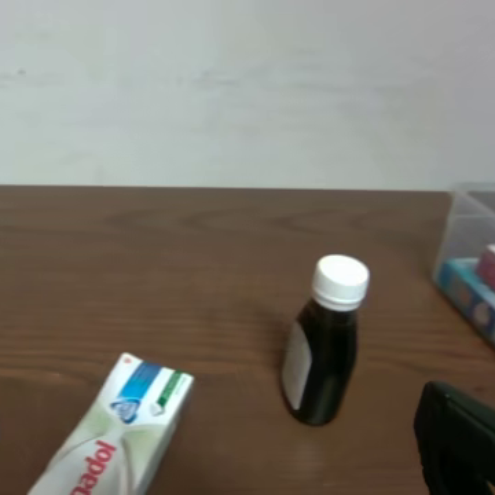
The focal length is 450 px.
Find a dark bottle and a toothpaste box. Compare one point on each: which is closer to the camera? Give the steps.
Dark bottle: at (321, 351), depth ≈ 26.8 cm
Toothpaste box: at (106, 458), depth ≈ 23.6 cm
Compare the depths: 23.6 < 26.8
Answer: toothpaste box
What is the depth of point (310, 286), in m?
0.439
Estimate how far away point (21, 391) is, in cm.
31.2
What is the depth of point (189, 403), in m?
0.310
